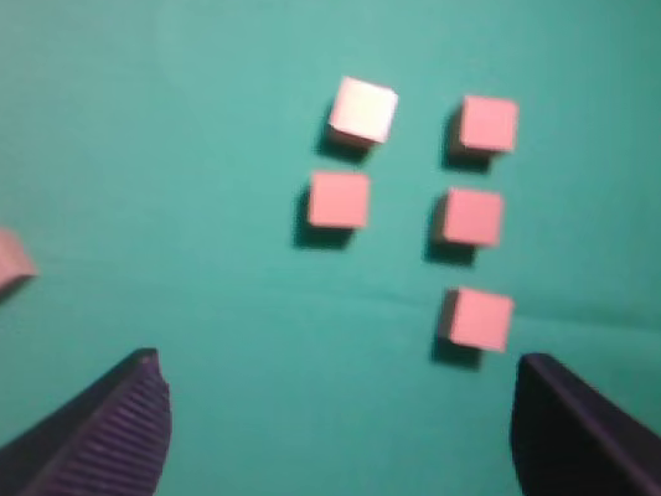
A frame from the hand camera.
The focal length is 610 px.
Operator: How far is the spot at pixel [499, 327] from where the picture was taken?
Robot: Roughly 33.3 centimetres from the viewpoint.
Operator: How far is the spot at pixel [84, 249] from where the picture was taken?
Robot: Roughly 34.2 centimetres from the viewpoint.
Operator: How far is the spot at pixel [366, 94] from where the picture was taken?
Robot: Roughly 33.8 centimetres from the viewpoint.
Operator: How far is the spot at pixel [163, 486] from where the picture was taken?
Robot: Roughly 34.2 centimetres from the viewpoint.
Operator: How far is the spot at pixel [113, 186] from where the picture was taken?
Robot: Roughly 34.6 centimetres from the viewpoint.
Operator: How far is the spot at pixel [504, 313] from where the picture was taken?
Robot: Roughly 33.4 centimetres from the viewpoint.
